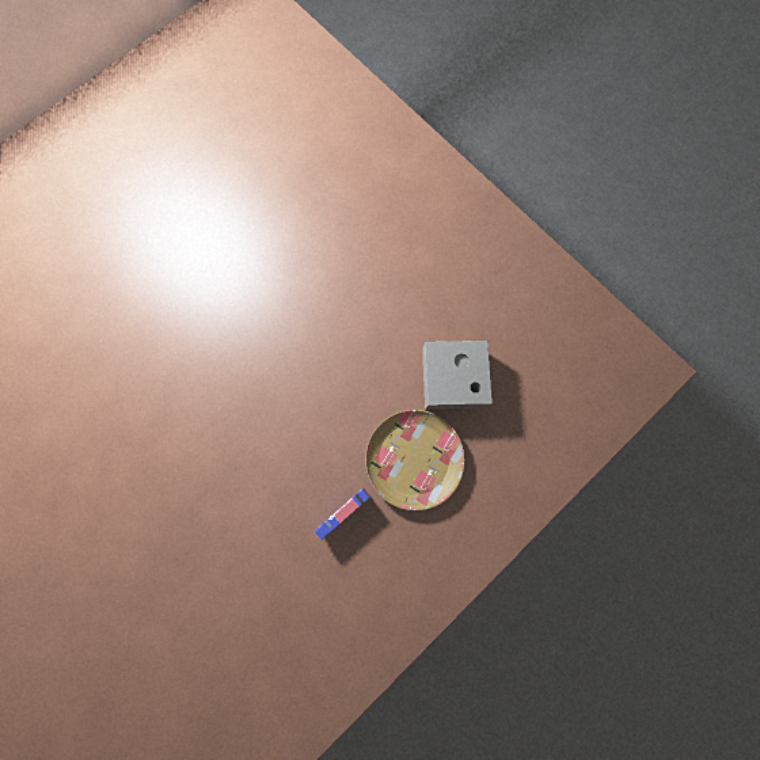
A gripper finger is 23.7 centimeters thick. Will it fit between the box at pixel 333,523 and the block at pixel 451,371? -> No
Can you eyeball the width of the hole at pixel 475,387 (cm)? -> 1.6 centimeters
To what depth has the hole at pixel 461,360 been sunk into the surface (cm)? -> 0.6 centimeters
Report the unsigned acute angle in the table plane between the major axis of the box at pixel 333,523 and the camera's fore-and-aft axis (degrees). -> 52°
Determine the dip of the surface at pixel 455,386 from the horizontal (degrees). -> 0°
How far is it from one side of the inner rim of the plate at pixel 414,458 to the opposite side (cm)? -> 14.2 centimeters
